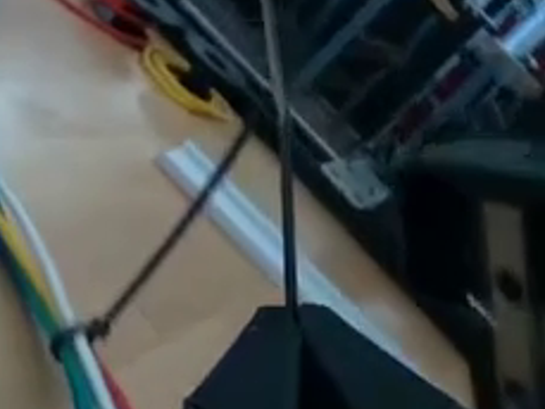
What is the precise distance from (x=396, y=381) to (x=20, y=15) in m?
0.487

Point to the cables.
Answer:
(1,227)

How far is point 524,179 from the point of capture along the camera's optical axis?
13.8cm

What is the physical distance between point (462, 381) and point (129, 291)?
0.342 metres

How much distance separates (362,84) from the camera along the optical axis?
3.773 metres

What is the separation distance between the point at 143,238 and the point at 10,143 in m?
0.084

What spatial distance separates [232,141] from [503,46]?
6.965 ft

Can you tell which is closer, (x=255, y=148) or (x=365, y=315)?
(x=365, y=315)

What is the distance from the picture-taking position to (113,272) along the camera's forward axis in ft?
1.186

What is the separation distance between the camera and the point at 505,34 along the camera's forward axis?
2.592 m

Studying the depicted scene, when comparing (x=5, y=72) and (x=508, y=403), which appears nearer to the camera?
(x=508, y=403)

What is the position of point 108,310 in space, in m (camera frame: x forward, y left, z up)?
(0.335, 0.073, -0.047)

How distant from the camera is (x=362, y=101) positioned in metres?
3.791

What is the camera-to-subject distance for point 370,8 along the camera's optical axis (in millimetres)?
2719

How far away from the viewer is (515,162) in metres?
0.142

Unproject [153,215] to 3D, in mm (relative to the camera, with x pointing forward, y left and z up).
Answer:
(432, 68, -6)

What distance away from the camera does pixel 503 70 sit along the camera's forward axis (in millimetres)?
2525
